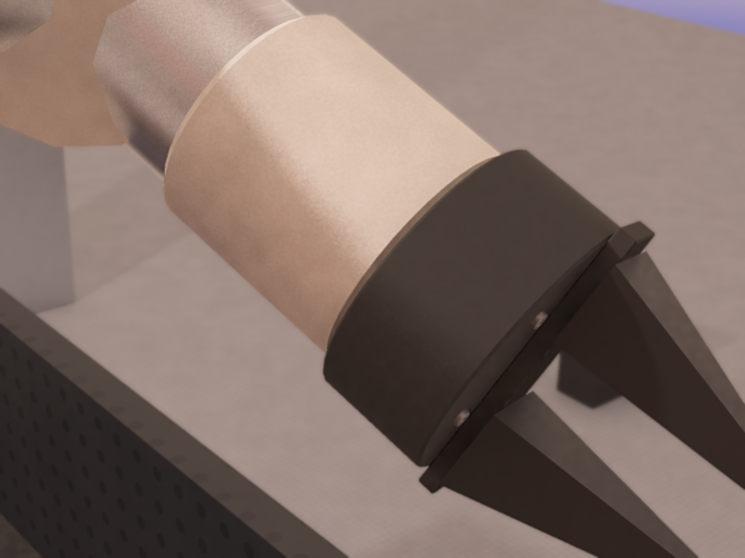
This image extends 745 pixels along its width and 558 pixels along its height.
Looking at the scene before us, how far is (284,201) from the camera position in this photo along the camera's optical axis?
32.9 centimetres

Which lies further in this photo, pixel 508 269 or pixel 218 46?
pixel 218 46

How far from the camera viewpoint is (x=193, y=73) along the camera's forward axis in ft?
1.129

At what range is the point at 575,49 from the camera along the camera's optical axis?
4.322 m

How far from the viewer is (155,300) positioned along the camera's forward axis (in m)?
2.456

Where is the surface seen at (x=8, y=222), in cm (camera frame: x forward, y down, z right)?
(229.0, -10.1, -65.1)

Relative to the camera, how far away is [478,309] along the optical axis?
307 millimetres

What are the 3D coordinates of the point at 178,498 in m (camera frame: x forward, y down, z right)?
(0.578, 0.099, -0.088)

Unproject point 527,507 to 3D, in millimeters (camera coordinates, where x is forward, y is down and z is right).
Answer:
(338, 60, 41)

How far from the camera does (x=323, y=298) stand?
0.330 meters

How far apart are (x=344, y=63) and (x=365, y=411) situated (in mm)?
93

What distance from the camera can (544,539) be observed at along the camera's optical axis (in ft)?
5.851

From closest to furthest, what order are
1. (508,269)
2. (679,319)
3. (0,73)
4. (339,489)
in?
(508,269)
(679,319)
(0,73)
(339,489)

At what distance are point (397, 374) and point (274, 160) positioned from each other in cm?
6.4

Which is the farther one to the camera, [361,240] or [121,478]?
[121,478]

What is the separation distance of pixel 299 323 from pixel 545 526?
0.085 m

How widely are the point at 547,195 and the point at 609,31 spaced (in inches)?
173.94

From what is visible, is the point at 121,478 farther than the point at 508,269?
Yes

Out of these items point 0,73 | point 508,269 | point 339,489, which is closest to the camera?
point 508,269

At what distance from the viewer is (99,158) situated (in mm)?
3198

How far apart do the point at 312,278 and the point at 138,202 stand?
8.717ft

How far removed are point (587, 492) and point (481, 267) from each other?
6.9 centimetres

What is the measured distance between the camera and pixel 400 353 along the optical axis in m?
0.315
